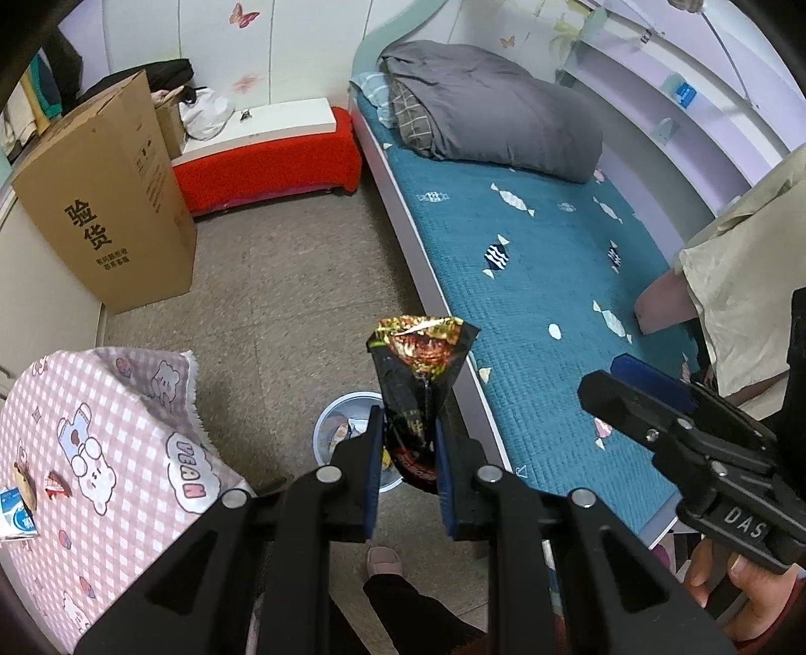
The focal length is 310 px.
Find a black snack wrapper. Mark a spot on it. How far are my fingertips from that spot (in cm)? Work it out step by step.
Where the fingertips would meet: pixel (405, 417), depth ≈ 13.1 cm
Black snack wrapper: pixel (418, 353), depth ≈ 11.8 cm
Ahead = object depth − fingertip depth = 11.8 − 13.1 = -1.3 cm
Right of the fingertips ≈ 0.5 cm
Down from the fingertips ≈ -2.8 cm
Total distance = √(ahead² + right² + down²) = √((-1.3)² + 0.5² + (-2.8)²) = 3.1 cm
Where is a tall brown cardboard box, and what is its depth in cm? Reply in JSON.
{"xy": [146, 240], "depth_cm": 71.9}
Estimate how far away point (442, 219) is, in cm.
80.1
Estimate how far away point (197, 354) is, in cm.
93.2
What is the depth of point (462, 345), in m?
0.12
